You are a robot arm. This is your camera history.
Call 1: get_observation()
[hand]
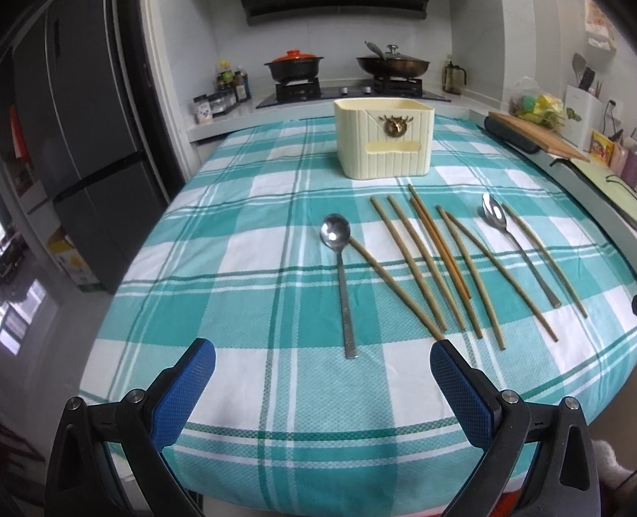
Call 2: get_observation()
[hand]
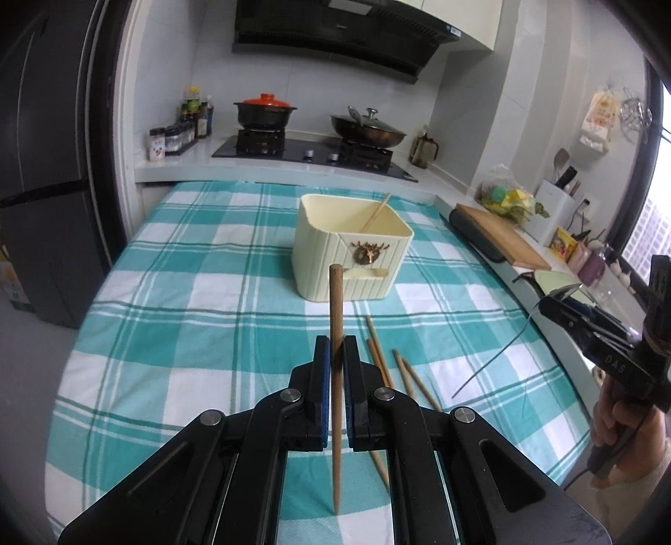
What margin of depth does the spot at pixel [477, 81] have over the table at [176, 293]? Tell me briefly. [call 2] 16.8 in behind.
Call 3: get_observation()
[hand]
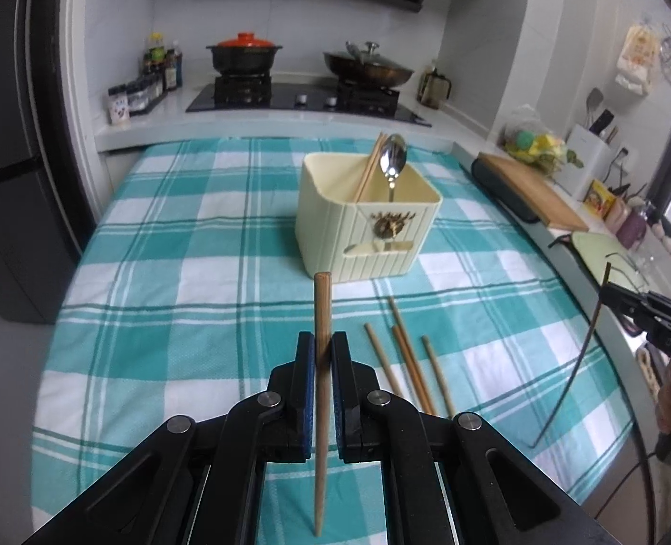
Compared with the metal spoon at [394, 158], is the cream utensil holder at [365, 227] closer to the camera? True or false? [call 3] true
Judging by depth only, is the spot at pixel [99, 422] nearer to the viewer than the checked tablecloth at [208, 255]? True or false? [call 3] true
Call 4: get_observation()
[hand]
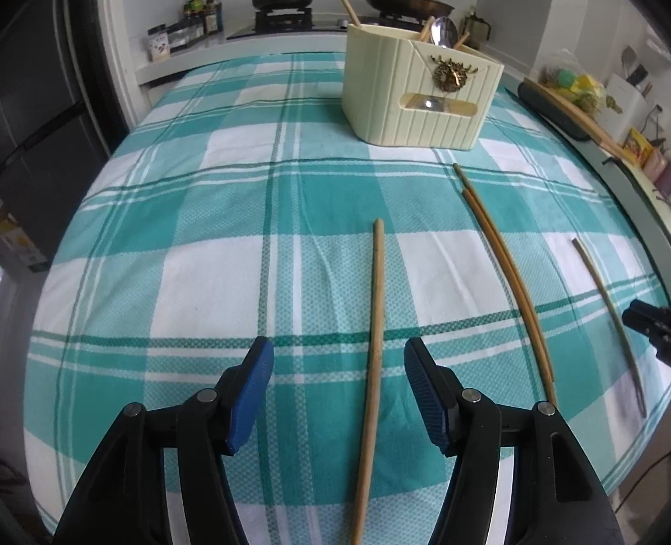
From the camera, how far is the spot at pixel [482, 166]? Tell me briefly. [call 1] Around 17.3 in.
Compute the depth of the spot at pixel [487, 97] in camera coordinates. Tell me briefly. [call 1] I'd estimate 31.0 in.
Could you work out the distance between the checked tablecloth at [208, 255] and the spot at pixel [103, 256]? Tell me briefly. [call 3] It's about 6.6 in.
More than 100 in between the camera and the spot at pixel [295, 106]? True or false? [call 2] false
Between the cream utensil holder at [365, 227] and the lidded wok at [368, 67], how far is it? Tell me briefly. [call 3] Looks like 27.3 in.
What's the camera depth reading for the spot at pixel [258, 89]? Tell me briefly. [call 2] Maybe 36.9 in.
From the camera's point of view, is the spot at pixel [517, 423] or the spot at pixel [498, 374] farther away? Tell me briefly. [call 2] That's the spot at pixel [498, 374].
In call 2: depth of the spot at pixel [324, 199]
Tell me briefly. Looks like 16.4 in.
